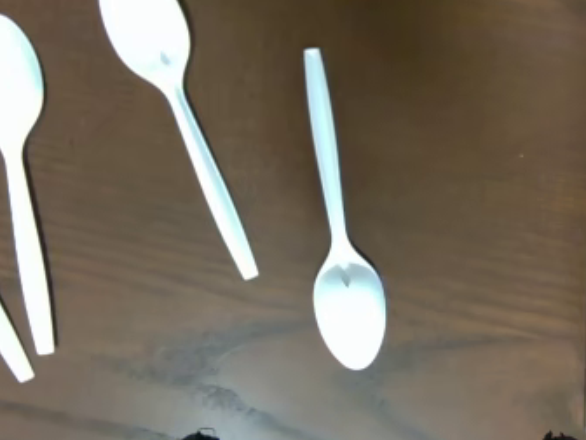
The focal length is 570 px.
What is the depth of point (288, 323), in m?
0.300
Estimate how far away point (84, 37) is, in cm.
28.0
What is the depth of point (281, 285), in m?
0.299
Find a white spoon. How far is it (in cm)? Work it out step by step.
Location: (347, 297)
Edge pixels: (323, 67), (357, 369)
Apparent span = √((357 − 323)² + (369 − 67)²) = 304 px
Actual span ≈ 16.0 cm
Depth = focal length × actual span / apparent span = 570 × 16.0 / 304 = 30.0 cm
